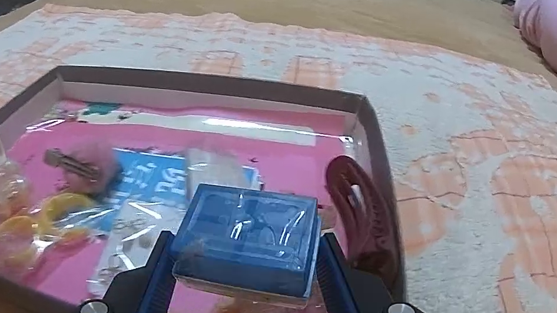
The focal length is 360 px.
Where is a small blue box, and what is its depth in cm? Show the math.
Location: (239, 242)
Opposite edges: (177, 233), (315, 252)
Span in the image = √((315 − 177)² + (252 − 233)²) = 139 px
Physical span ≈ 4.1 cm
Distance from the camera = focal length × physical span / span in the image = 360 × 4.1 / 139 = 10.6 cm
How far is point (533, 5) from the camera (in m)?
0.688
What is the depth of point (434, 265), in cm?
19.0
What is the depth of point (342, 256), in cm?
9.7
